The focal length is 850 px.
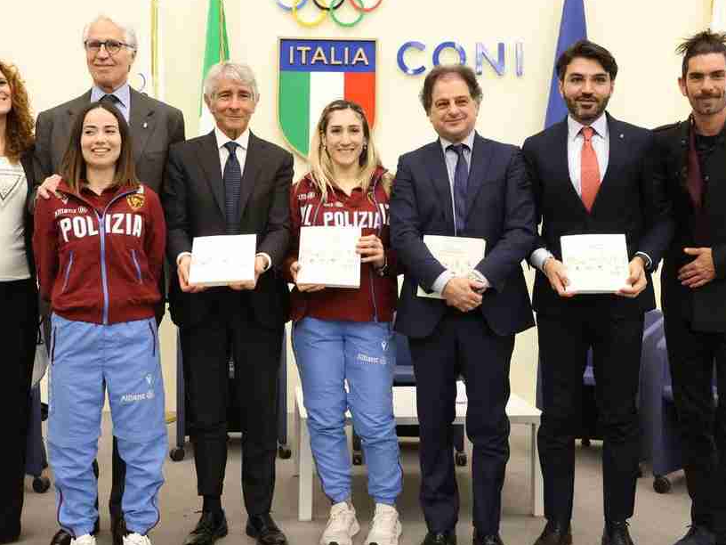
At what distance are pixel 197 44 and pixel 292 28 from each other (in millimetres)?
622

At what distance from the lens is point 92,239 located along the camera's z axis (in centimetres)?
291

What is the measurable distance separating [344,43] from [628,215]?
9.59 feet

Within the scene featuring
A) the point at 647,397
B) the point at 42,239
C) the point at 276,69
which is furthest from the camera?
the point at 276,69

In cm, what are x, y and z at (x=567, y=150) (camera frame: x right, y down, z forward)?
(73, -44, 305)

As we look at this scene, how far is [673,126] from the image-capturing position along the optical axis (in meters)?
3.11

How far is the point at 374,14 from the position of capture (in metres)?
5.47

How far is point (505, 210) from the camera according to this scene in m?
3.09

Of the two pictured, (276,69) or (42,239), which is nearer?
(42,239)

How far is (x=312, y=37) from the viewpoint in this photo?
17.8 ft

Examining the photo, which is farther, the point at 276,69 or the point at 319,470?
the point at 276,69

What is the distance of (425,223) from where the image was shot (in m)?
3.11

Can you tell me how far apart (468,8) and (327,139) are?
2737 millimetres

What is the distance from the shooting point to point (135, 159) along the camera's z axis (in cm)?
324

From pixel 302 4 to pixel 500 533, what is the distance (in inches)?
139

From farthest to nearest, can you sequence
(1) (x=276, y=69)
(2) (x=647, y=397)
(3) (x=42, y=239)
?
1. (1) (x=276, y=69)
2. (2) (x=647, y=397)
3. (3) (x=42, y=239)

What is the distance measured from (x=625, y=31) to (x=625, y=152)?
2.93 m

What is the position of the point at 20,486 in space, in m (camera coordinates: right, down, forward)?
(-1.34, 0.84, 3.33)

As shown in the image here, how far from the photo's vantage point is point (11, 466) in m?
3.29

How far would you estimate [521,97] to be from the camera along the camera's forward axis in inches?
219

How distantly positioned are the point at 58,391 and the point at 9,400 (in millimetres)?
394

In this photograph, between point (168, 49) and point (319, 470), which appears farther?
point (168, 49)

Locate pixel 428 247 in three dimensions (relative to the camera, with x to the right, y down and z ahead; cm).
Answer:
(23, -9, 302)
